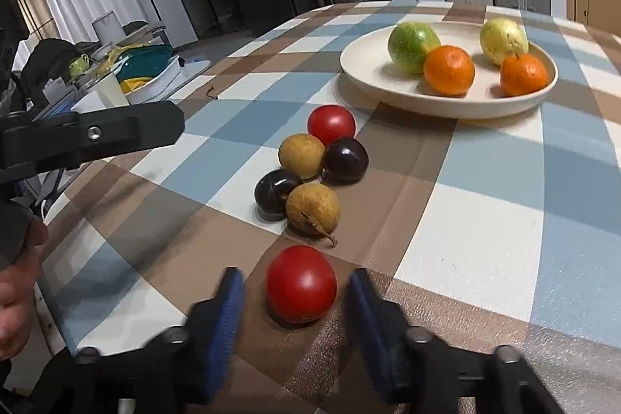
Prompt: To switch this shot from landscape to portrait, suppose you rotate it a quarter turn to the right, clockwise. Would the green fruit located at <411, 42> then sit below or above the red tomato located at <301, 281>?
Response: below

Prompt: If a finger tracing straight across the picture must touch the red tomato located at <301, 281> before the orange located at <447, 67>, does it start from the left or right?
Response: left

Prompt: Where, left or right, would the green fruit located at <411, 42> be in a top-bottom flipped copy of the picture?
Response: right

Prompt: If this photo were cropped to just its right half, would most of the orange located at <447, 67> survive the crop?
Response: yes

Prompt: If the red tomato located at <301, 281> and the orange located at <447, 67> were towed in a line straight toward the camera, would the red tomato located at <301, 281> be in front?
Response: yes

